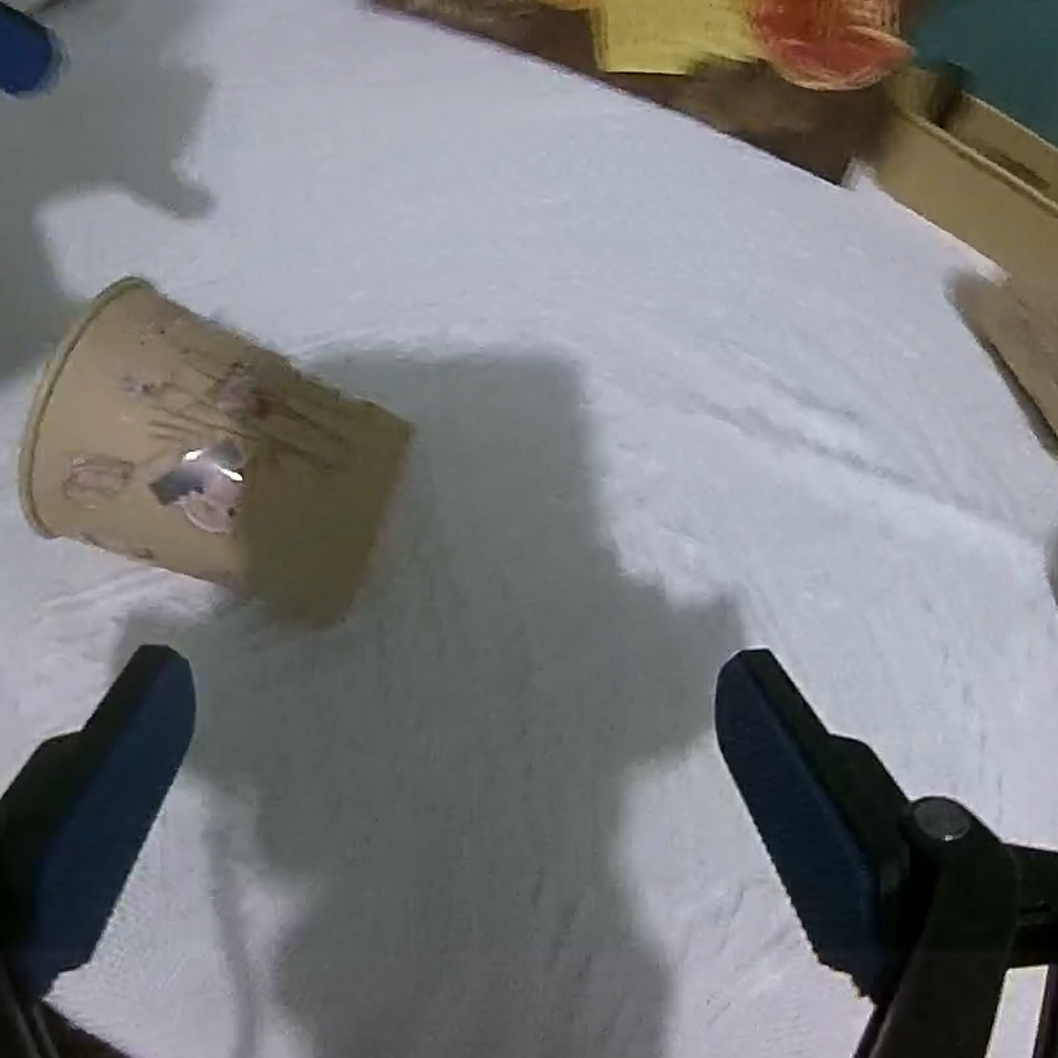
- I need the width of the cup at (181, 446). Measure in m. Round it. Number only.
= 0.06
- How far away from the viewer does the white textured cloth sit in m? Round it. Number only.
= 0.17
